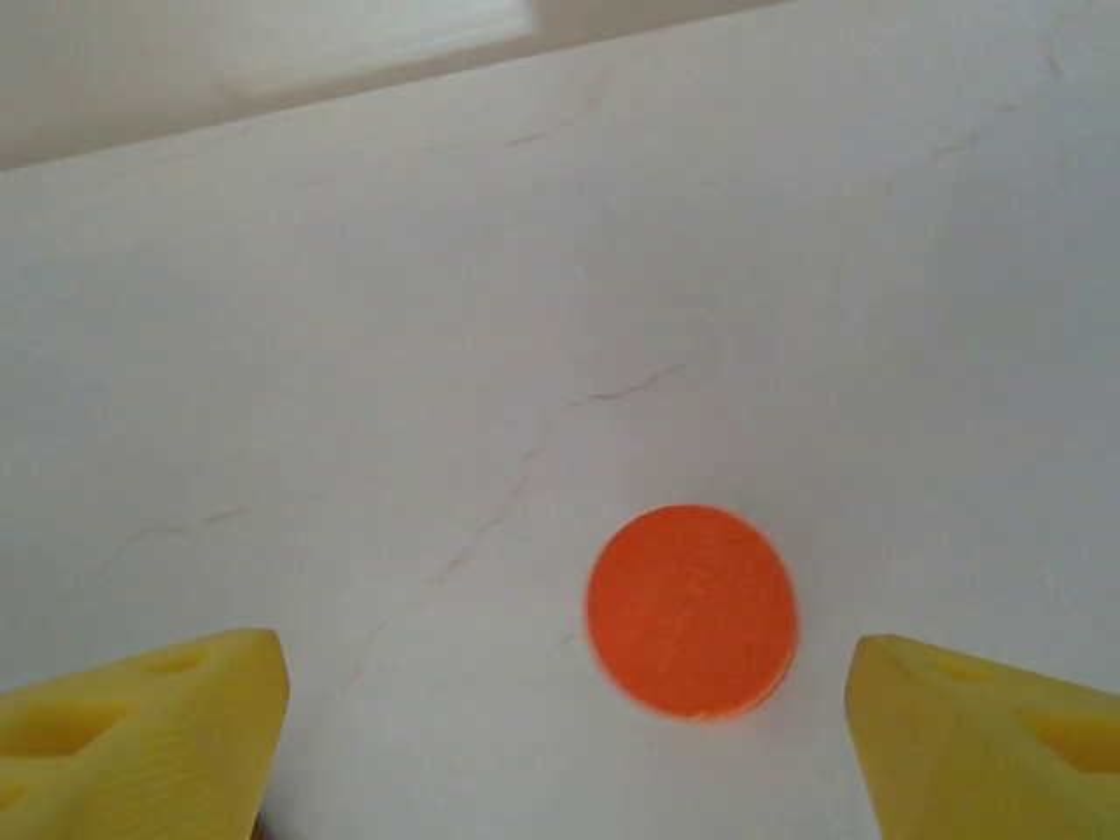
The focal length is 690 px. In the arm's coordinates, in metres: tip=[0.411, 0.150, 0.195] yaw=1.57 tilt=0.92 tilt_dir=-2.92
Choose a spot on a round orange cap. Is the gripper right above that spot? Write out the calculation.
Round orange cap: at (693, 615)
Spot straight below the gripper: (653, 690)
Error right in the picture ≈ 0.011 m
Error up in the picture ≈ 0.017 m
Picture right, in the arm's axes = (cos(yaw), sin(yaw)) = (cos(1.57), sin(1.57)) = (0.001, 1.000)
Picture up, in the arm's axes = (-sin(yaw), cos(yaw)) = (-1.000, 0.001)
Move = error right × picture right + error up × picture up = 0.011 × (0.001, 1.000) + 0.017 × (-1.000, 0.001) = (-0.017, 0.011) m
Goal = tip + move = (0.411, 0.150) + (-0.017, 0.011) = (0.394, 0.161) m
Length of the move = √((-0.017)² + 0.011²) = 0.02025 m
Lined up (within 0.02 m)? 0.02025 ≥ 0.02, so no
